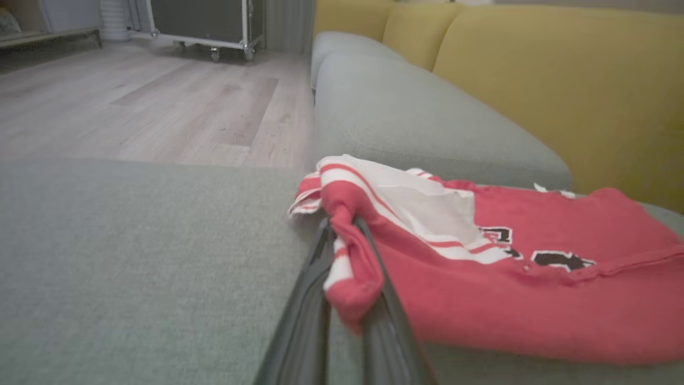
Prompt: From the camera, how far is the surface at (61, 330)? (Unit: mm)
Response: 125mm

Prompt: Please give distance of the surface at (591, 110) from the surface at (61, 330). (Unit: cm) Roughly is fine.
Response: 92cm

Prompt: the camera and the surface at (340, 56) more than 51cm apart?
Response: yes

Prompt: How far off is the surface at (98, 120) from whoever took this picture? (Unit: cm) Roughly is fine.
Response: 107cm

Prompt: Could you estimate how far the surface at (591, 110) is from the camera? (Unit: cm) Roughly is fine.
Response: 59cm

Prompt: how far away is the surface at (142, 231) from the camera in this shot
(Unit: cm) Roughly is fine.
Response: 19cm

